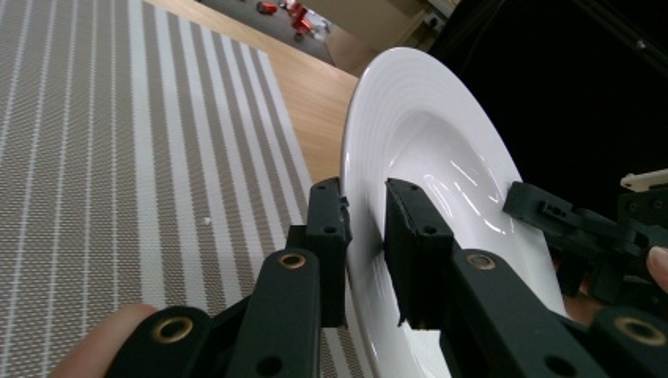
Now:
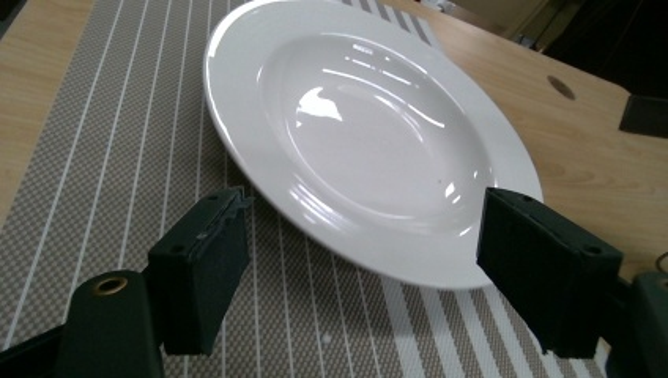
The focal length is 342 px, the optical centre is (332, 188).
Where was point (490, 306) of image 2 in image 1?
hidden
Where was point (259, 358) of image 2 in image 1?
out of view
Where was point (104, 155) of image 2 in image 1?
out of view
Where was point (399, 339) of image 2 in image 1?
out of view
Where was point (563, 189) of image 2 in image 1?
hidden
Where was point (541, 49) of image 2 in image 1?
hidden
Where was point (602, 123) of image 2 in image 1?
hidden
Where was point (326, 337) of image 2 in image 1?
out of view
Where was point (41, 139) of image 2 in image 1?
out of view
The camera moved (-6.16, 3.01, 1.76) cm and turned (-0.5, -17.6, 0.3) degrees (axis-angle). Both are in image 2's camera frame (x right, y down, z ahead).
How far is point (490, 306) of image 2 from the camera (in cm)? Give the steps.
Match in image 1: hidden, so can't triangulate
Depth ≈ 18.9 cm
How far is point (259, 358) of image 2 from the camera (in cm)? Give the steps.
Match in image 1: out of view, so can't triangulate
Depth ≈ 12.8 cm
